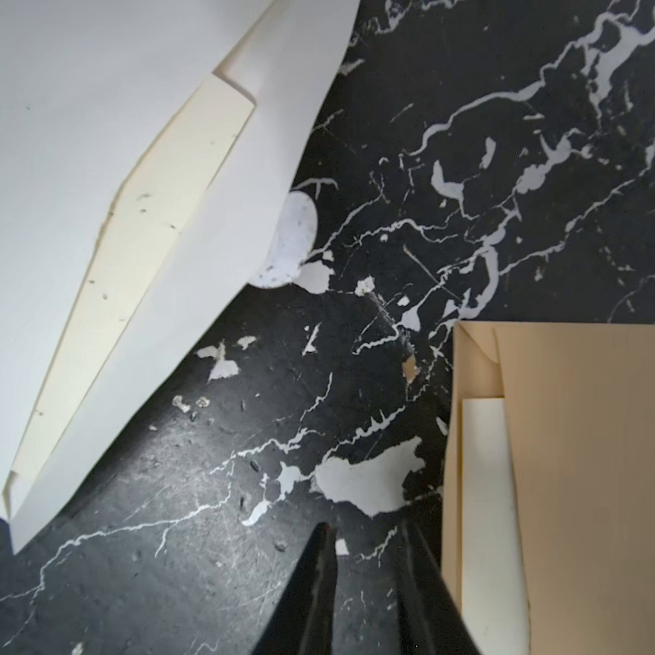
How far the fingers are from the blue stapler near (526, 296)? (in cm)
No blue stapler visible.
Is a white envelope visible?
Yes.
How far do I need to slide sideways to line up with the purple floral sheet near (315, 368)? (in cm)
Purple floral sheet not found.
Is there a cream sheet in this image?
Yes.
